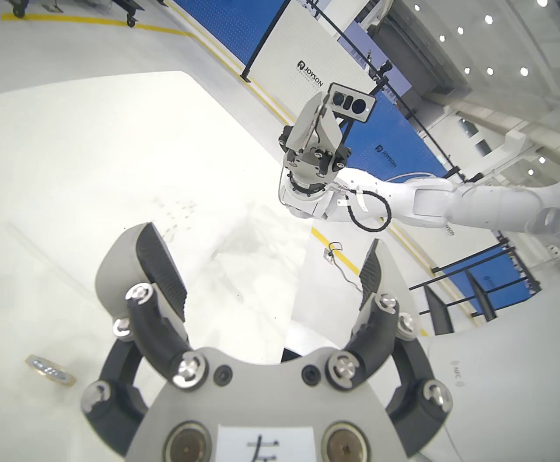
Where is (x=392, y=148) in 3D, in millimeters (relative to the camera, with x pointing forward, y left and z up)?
(2466, -1441, 985)

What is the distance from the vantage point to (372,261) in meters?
0.110

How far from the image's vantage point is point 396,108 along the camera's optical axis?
223.9 centimetres

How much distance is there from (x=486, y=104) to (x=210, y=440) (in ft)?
21.843

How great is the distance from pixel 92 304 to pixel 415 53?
6458 mm

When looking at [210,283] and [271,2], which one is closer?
[210,283]

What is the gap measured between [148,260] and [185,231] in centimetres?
27.3

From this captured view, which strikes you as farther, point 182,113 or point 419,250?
point 419,250

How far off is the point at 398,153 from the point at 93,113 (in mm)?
2902

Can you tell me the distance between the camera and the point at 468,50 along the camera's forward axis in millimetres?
3669

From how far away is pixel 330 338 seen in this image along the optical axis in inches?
51.20

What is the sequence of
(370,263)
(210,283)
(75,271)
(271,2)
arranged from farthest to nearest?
(271,2), (210,283), (75,271), (370,263)

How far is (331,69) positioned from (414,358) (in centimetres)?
285.2

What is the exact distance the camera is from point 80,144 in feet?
0.981

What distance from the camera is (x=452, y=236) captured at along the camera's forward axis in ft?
9.931

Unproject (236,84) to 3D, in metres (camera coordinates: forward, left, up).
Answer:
(2.361, 0.412, 1.686)

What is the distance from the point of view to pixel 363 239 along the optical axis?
2.383m

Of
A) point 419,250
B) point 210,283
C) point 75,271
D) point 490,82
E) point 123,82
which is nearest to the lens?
point 75,271

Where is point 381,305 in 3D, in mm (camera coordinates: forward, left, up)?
(83, -44, -30)

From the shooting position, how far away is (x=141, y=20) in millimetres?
1822

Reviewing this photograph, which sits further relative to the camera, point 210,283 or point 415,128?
point 415,128

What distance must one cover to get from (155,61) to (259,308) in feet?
7.268

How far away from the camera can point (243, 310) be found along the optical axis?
348 mm
